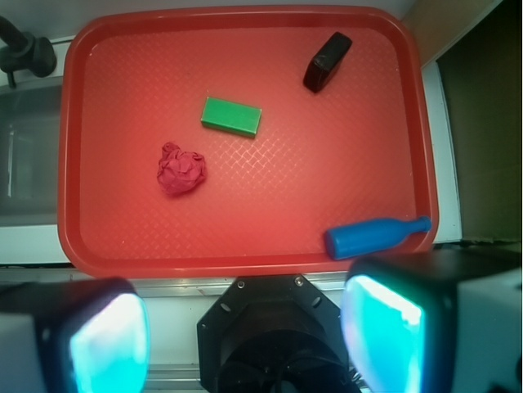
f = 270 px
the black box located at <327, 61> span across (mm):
25
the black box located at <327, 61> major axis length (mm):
63
